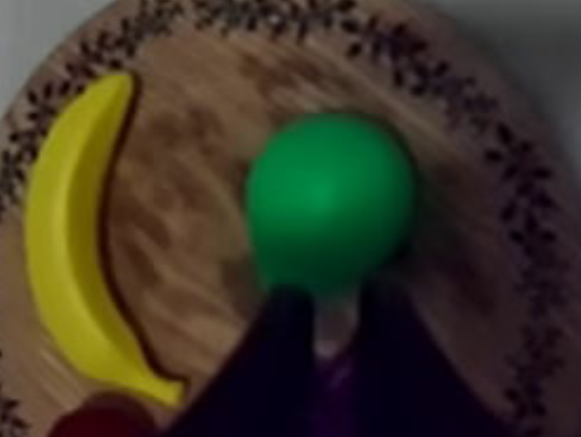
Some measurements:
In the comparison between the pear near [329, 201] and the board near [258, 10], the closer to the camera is the pear.
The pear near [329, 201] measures 6.4 centimeters across.
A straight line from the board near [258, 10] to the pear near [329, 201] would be 10.8 centimeters long.
